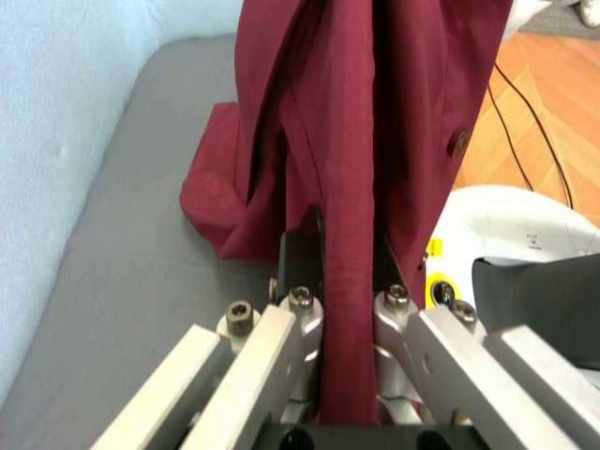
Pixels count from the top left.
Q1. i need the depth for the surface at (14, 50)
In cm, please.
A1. approx. 40.7 centimetres

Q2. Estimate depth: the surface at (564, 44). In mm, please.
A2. approx. 1516 millimetres

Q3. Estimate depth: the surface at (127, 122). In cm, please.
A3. approx. 61.1 centimetres

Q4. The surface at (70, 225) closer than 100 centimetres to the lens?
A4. yes

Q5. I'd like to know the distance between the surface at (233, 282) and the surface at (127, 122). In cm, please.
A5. approx. 35.7 centimetres

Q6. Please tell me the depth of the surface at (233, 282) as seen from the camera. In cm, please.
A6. approx. 47.8 centimetres

